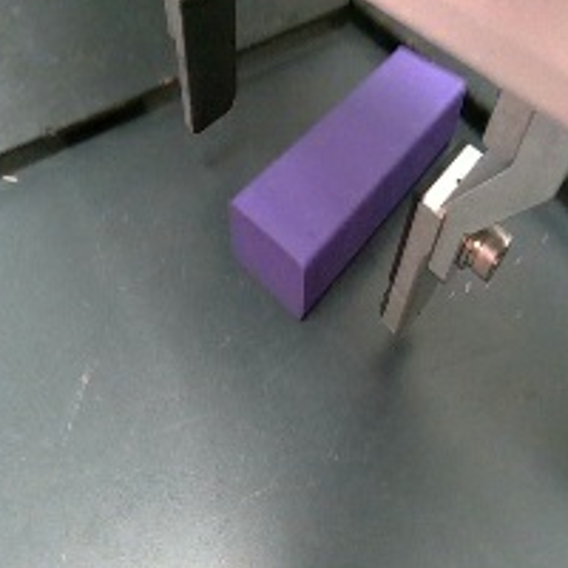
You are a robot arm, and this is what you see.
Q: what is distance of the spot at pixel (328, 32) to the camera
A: 23.7 cm
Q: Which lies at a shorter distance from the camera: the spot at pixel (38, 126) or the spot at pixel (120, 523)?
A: The spot at pixel (120, 523)
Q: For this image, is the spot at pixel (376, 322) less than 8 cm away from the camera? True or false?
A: False
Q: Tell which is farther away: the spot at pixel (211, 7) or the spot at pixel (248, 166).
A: The spot at pixel (248, 166)
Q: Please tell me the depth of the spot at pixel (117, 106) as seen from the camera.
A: 18.9 cm
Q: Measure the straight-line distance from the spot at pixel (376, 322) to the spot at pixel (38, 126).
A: 14.5 cm
